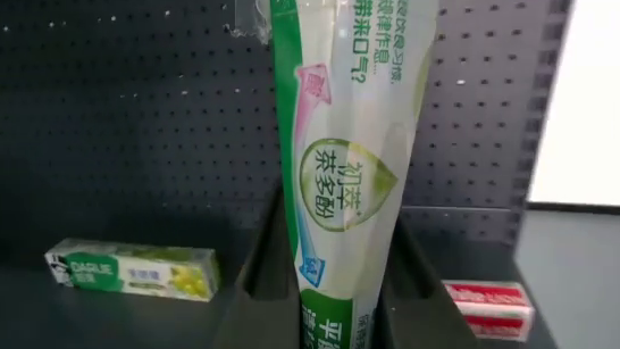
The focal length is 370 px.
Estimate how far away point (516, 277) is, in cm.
43.4
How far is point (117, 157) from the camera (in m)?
0.567
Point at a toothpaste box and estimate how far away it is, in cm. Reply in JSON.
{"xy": [109, 266], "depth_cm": 48.7}
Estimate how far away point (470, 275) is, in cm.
44.8
